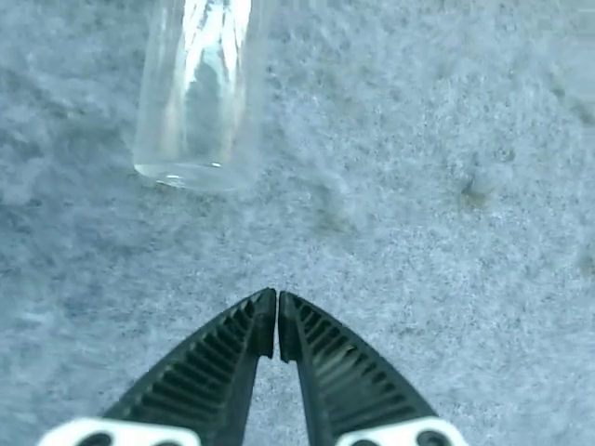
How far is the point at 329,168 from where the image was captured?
19.0 cm

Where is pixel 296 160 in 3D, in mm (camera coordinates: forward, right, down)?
(184, -5, -28)

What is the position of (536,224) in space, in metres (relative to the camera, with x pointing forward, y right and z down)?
(0.239, 0.130, 0.001)

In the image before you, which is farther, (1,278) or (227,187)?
(227,187)

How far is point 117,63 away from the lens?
158mm

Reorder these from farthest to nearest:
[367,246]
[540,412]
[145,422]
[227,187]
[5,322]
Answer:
1. [540,412]
2. [367,246]
3. [227,187]
4. [5,322]
5. [145,422]

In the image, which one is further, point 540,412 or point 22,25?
point 540,412

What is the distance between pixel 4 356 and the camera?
0.451 ft

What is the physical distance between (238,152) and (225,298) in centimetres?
6.0

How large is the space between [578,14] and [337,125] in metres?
0.20

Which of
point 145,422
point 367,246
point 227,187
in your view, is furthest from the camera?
point 367,246

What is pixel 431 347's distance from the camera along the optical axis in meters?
0.20

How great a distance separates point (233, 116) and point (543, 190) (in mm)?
182

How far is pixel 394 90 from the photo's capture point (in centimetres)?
20.7

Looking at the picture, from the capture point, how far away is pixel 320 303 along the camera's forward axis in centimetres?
18.3

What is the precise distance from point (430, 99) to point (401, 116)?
0.02m

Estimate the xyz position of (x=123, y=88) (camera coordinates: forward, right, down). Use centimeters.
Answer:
(15.8, -7.0, -5.1)

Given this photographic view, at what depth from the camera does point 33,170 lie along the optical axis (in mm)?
145

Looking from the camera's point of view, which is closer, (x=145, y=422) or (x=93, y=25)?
(x=145, y=422)

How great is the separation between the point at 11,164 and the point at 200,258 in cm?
7.1

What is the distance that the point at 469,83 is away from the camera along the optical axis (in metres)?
0.23

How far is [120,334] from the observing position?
0.15m

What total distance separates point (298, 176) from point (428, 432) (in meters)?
0.13
